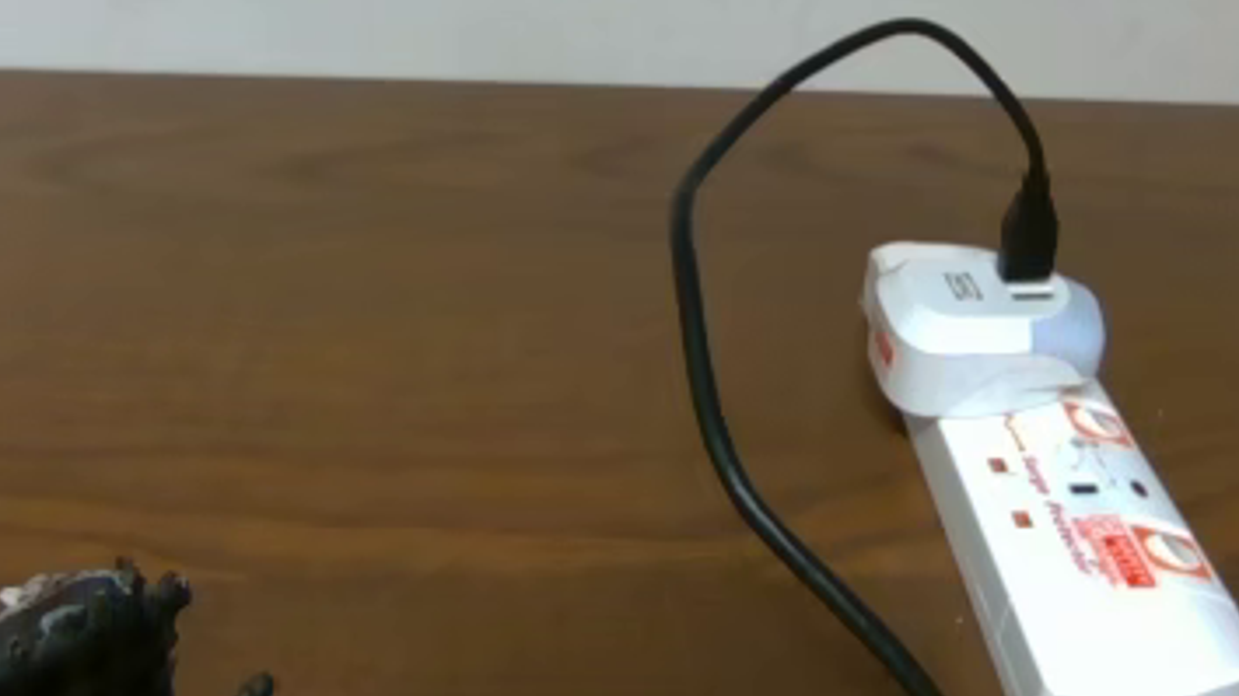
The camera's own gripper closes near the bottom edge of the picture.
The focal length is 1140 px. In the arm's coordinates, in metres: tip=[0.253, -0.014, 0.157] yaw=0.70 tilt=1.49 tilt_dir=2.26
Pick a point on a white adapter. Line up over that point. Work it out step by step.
White adapter: at (1128, 659)
Spot straight below the gripper: below the picture
Error right in the picture ≈ 0.108 m
Error up in the picture ≈ 0.128 m
Picture right, in the arm's axes = (cos(yaw), sin(yaw)) = (cos(0.70), sin(0.70)) = (0.765, 0.644)
Picture up, in the arm's axes = (-sin(yaw), cos(yaw)) = (-0.644, 0.765)
Move = error right * picture right + error up * picture up = 0.108 * (0.765, 0.644) + 0.128 * (-0.644, 0.765) = (0.000, 0.167) m
New position = tip + move = (0.253, -0.014) + (0.000, 0.167) = (0.253, 0.153) m
Distance to move = sqrt(0.000^2 + 0.167^2) = 0.167 m
Lined up before moving (within 0.02 m)? 0.167 >= 0.02, so no
